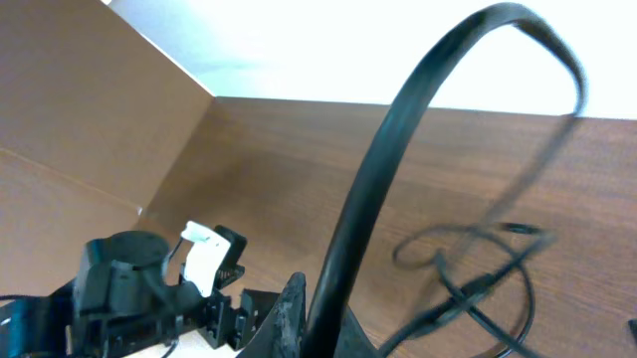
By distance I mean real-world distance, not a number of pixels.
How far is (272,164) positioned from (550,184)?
516 mm

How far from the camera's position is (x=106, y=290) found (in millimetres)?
280

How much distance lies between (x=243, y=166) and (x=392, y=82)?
406 mm

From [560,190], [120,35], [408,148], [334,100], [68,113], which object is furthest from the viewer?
[120,35]

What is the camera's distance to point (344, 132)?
0.657 meters

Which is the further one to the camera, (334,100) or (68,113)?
(68,113)

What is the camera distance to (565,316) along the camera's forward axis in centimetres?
35.1

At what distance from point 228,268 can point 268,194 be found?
307 millimetres

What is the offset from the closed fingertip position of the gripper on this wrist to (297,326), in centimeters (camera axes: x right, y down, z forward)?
(-0.4, -0.3, -2.7)

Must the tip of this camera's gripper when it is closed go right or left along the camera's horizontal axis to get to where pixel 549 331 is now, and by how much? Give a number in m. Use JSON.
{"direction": "right", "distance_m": 0.258}

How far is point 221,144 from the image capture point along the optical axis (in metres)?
0.888

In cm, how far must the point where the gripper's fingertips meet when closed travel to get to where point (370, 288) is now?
41.6

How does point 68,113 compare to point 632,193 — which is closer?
point 632,193

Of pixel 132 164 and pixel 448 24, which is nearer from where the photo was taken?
pixel 448 24

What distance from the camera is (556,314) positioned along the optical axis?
0.355 meters

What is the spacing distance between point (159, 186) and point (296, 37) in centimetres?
64.5

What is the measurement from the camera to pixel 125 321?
300 mm

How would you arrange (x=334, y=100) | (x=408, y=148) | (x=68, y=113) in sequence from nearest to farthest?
(x=408, y=148) < (x=334, y=100) < (x=68, y=113)

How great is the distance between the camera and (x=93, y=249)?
282mm

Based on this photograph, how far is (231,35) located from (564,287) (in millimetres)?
699

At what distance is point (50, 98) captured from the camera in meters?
0.757

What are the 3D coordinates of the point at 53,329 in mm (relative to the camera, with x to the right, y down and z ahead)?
(-230, 133, 280)

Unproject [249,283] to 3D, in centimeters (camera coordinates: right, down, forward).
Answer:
(-12.5, 20.1, 60.9)

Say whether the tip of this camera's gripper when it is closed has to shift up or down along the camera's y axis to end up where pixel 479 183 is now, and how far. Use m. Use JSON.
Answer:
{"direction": "up", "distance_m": 0.026}

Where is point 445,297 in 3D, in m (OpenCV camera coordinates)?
(0.171, 0.158, 0.422)

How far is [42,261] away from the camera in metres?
0.791

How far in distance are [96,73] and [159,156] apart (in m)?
0.269
